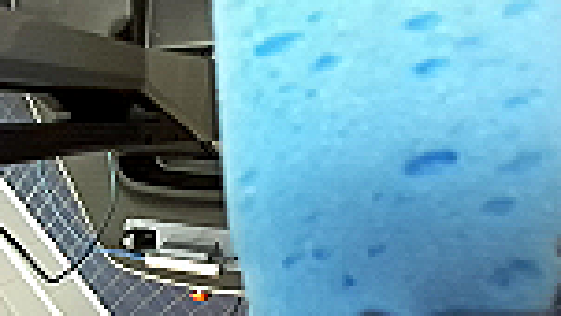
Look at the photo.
the spot at column 228, row 269 z distance from camera (cm) ... 40.4
spatial distance the spot at column 224, row 247 to the spot at column 109, row 232 (cm) ... 18.7
the spot at column 217, row 213–the spot at column 228, row 269 distance (cm) ... 7.1
line length the spot at column 120, row 198 to the spot at column 146, row 195 (cm) ... 4.5
the spot at column 217, row 213 depth (from camera) (cm) ... 41.2
